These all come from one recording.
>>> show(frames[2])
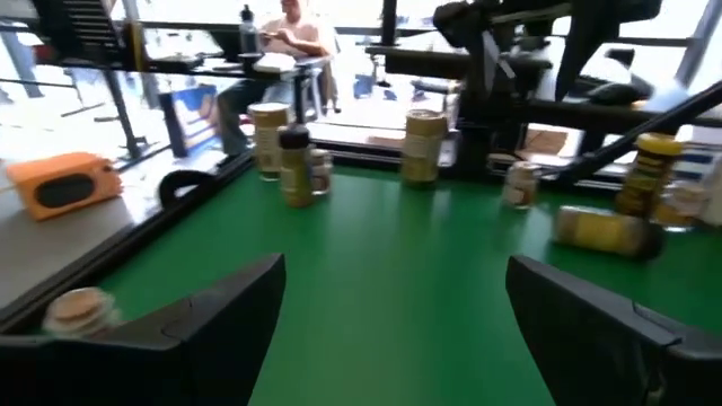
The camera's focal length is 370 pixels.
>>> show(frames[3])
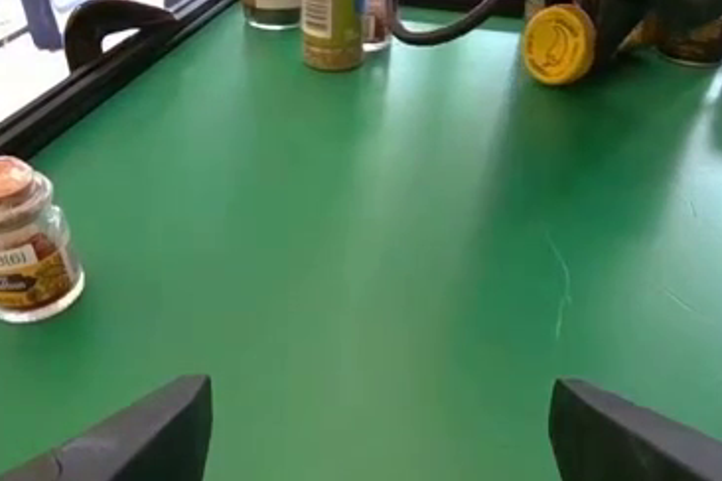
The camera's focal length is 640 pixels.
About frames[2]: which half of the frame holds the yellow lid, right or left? right
